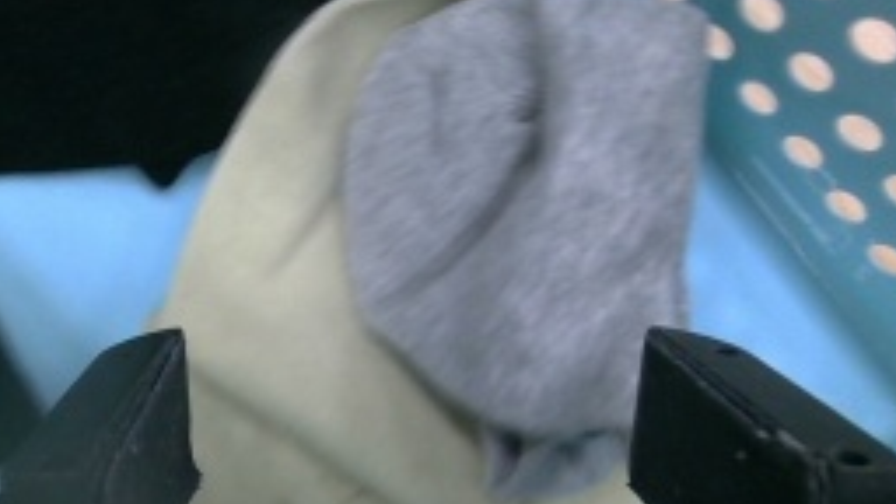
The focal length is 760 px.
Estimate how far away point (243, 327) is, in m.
0.159
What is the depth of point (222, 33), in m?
0.159
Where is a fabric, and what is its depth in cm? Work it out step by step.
Position in the image: (523, 152)
Edge pixels: (351, 224), (679, 255)
Apparent span = √((679 − 351)² + (255 − 224)²) = 329 px
True span ≈ 6.6 cm
Distance from the camera = focal length × true span / apparent span = 760 × 6.6 / 329 = 15.2 cm
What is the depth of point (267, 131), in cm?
15.6
